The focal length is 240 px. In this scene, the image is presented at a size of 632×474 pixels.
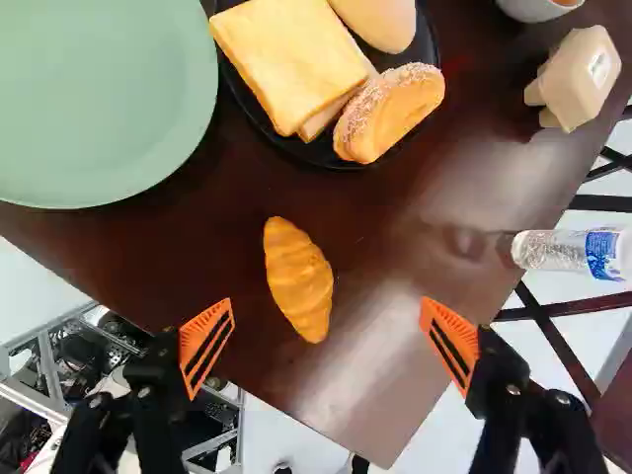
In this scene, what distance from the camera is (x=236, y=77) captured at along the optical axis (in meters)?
0.228

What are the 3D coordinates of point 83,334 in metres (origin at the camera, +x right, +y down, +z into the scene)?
(-0.609, 0.220, 0.579)

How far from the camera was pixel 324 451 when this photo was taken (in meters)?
1.160

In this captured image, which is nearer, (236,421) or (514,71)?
(514,71)

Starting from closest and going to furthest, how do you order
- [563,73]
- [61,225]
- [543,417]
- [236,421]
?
[543,417]
[61,225]
[563,73]
[236,421]

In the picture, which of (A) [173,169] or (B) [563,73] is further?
(B) [563,73]

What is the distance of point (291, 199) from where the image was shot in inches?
10.55

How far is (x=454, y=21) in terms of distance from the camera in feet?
1.009

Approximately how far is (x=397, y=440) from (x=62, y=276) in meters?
0.447

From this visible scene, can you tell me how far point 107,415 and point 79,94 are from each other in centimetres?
26.3

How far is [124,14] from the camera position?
20.3 centimetres

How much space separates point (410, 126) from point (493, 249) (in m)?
0.237

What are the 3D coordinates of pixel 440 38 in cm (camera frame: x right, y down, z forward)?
(15.1, -27.5, 30.4)

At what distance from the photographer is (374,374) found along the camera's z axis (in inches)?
12.46

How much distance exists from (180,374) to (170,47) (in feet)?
0.909

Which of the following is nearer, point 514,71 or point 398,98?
point 398,98

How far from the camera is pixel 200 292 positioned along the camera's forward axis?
0.249 metres

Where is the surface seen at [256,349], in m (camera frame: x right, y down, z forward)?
(-0.079, 0.117, 0.269)

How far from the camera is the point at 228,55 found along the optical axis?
0.695ft

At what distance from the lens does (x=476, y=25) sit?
1.041 ft

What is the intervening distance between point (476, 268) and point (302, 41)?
35.7cm

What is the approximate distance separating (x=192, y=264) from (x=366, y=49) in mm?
307

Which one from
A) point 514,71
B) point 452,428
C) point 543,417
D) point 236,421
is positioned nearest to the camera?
point 543,417
